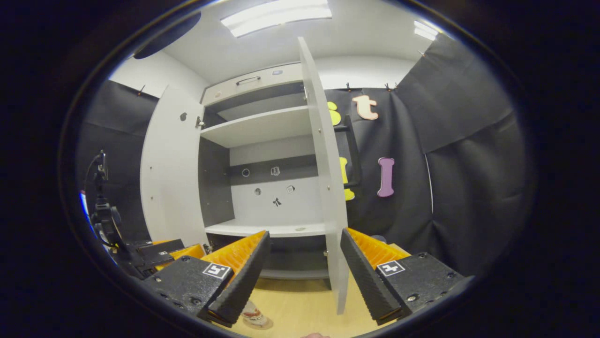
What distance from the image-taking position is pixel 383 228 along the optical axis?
895 mm

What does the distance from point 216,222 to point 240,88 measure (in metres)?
0.69

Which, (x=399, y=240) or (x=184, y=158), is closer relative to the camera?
(x=184, y=158)

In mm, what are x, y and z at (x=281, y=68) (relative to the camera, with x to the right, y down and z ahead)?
(-84, -506, 498)

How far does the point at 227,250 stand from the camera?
0.319ft

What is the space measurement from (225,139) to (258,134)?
165mm

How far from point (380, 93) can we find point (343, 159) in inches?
29.56

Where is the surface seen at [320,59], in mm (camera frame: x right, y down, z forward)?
(231, -1493, 1264)

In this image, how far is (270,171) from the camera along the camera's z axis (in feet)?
2.54

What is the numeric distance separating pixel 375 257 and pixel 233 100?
2.357 feet

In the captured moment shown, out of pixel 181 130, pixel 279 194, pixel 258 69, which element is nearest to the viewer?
pixel 181 130

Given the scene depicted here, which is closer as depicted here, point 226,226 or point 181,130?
point 181,130

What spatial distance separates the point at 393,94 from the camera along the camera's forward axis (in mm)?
914

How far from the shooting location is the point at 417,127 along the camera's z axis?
799 millimetres

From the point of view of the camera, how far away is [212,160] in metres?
0.63

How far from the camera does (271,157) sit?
2.537 feet

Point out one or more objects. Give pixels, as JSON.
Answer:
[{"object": "bottle", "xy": [253, 315]}]

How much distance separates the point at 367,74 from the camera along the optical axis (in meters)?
1.08
